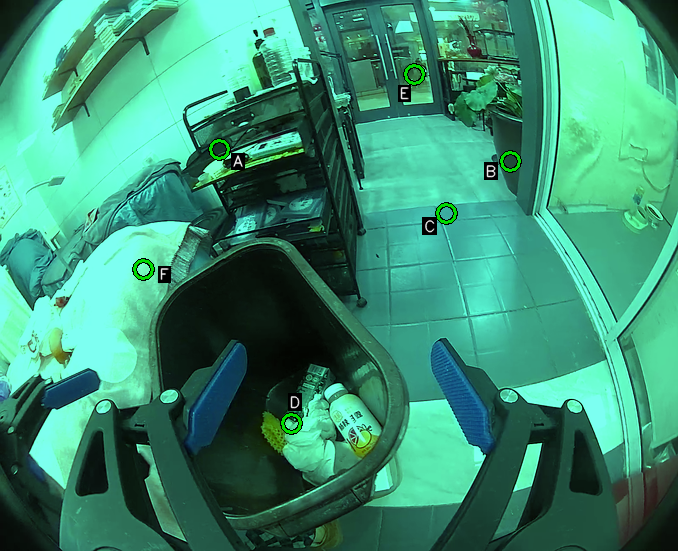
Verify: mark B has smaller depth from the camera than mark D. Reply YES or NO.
NO
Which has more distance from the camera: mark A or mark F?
mark A
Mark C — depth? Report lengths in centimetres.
134.7 cm
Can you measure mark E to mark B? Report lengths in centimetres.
277.8 cm
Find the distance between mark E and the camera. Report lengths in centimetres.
295.5 cm
